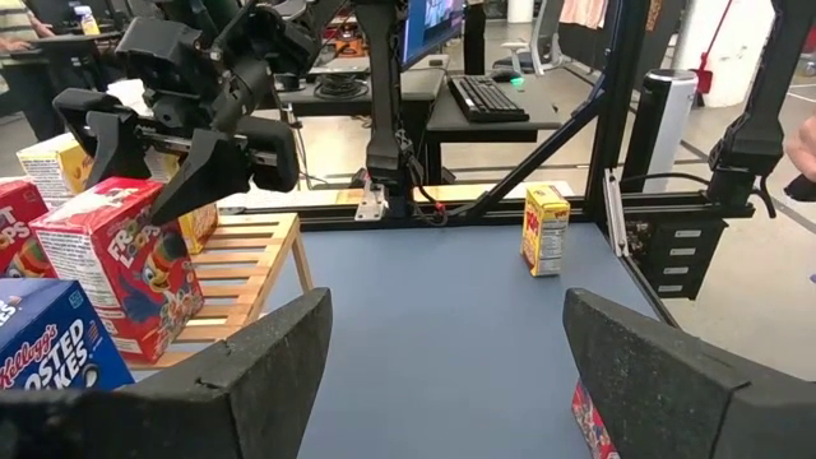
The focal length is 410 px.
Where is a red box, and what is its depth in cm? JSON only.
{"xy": [109, 250], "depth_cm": 25.4}
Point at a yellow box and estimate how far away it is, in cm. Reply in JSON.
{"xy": [55, 161], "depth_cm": 36.2}
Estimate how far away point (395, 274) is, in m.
0.66
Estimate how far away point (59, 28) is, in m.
3.39
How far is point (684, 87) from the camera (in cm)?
131.4
